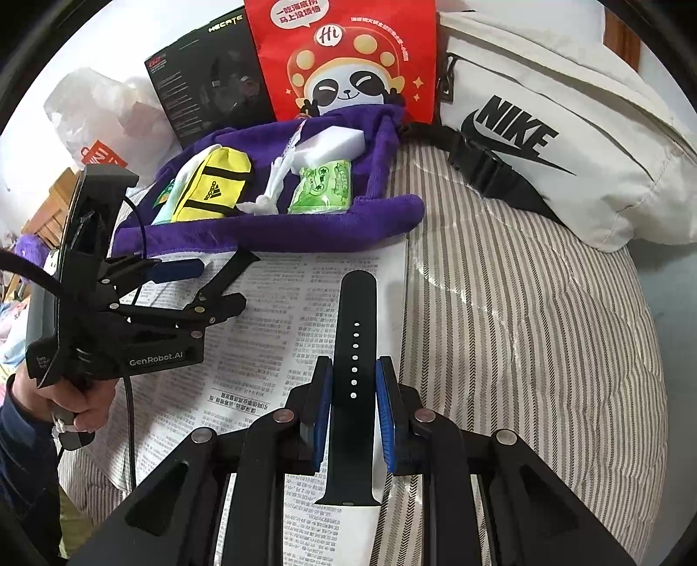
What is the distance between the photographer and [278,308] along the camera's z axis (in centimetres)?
19.8

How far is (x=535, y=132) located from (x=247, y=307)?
30.3 cm

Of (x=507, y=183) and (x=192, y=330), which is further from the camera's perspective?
(x=507, y=183)

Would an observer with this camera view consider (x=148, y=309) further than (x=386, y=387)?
Yes

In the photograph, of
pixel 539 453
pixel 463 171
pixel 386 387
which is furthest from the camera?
pixel 463 171

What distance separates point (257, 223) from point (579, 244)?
311 millimetres

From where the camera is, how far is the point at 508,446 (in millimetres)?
60

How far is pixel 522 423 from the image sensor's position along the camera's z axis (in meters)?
0.13

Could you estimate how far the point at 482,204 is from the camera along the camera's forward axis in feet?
0.78

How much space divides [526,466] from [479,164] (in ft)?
0.86

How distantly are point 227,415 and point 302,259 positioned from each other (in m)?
0.14

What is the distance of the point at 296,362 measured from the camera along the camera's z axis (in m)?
0.17

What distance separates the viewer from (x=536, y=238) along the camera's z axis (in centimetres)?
20.8

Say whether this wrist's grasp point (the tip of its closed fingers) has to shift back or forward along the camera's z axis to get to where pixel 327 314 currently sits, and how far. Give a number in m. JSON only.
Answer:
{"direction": "forward", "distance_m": 0.060}

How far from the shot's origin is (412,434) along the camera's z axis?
0.07 m

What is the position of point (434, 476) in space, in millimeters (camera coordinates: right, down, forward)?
(20, 45, 53)

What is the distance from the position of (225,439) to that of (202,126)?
0.47 meters

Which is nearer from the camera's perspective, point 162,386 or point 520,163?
point 162,386

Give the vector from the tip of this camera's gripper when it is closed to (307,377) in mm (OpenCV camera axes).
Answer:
(-31, 16, 38)

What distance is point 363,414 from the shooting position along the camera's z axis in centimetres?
11.1

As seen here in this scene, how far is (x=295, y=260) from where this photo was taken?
21.9 cm

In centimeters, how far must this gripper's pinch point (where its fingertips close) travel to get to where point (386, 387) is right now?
3.5

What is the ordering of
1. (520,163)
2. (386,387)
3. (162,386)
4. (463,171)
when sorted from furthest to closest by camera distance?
(463,171)
(520,163)
(162,386)
(386,387)

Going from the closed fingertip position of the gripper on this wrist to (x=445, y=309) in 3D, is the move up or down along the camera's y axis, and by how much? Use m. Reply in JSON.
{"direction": "up", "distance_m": 0.027}

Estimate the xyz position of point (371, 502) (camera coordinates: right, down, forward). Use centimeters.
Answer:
(0.7, 8.6, 8.7)

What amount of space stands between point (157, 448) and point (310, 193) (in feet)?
0.81

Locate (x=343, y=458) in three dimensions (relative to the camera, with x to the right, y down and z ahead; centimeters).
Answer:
(-0.5, 7.0, 10.0)
